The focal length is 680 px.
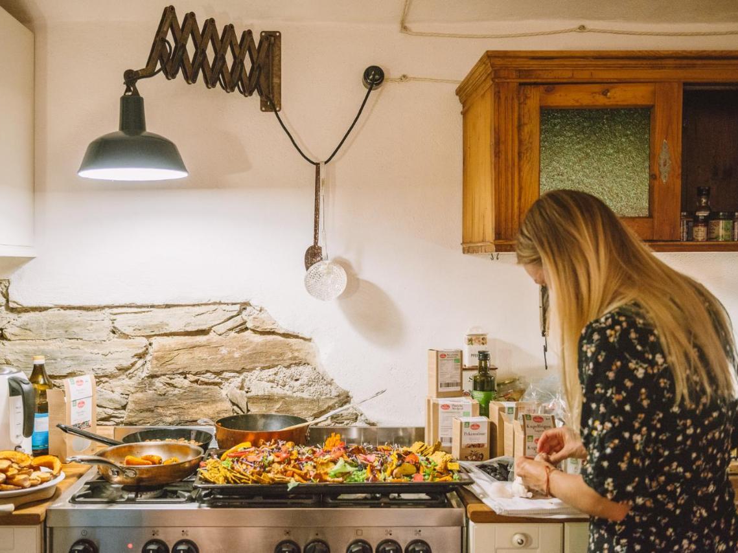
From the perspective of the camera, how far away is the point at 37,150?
248 centimetres

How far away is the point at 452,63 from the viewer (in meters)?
2.56

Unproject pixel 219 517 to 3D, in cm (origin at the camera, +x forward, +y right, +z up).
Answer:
(181, -40, -65)

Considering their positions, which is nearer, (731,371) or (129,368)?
(731,371)

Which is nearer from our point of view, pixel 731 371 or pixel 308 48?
pixel 731 371

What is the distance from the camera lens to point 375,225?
2.56 meters

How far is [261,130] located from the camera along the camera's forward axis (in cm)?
253

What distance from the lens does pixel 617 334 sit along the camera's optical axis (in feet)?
4.32

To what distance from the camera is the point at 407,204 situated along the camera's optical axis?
2.56 m

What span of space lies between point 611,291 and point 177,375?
1.70 meters

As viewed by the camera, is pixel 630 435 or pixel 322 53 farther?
pixel 322 53

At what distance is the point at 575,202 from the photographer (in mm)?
1477

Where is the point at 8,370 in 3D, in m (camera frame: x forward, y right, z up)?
(2.19, -1.18, -0.31)

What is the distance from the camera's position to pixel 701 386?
4.42ft

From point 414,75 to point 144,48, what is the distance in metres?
1.01

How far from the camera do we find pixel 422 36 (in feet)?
8.38

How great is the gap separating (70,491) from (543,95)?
6.09 feet

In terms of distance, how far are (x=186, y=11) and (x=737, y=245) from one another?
6.76 feet

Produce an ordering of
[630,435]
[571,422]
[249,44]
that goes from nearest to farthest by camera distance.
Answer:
[630,435]
[571,422]
[249,44]

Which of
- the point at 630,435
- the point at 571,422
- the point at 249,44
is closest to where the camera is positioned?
the point at 630,435

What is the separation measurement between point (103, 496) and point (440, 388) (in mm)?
1130

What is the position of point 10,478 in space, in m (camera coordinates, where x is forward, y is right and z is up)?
(1.82, -0.97, -0.55)

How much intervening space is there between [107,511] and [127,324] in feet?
2.85
